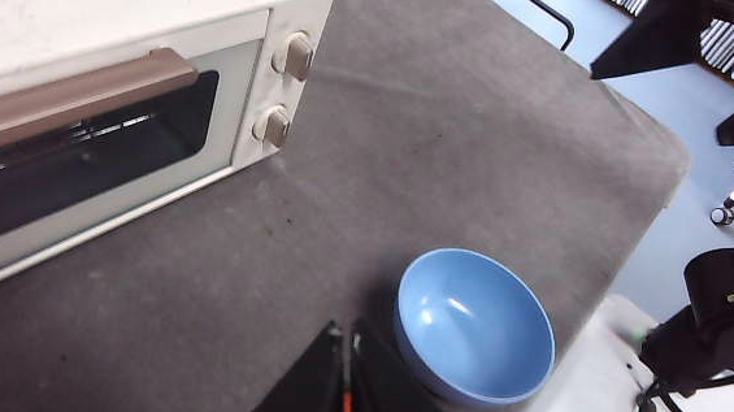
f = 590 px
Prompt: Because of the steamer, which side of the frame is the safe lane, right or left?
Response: right

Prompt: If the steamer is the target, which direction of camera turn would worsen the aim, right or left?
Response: right

